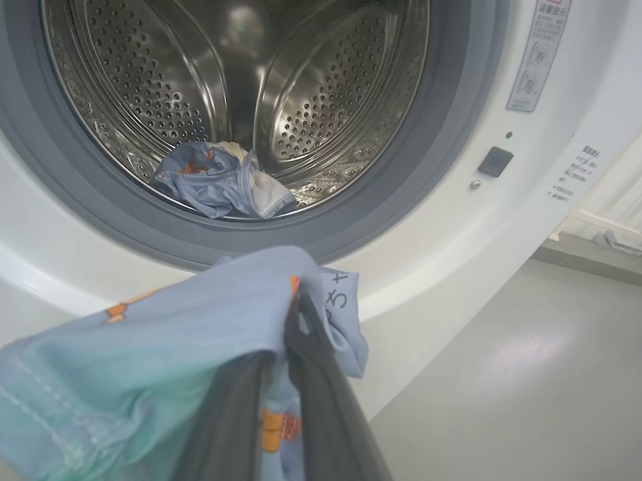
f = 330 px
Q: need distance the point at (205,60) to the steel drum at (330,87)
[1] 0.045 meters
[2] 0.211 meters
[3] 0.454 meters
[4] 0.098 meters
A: [2]
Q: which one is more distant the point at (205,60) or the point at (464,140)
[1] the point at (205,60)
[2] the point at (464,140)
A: [1]
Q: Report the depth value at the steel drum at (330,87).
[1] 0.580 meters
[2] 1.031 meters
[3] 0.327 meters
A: [1]
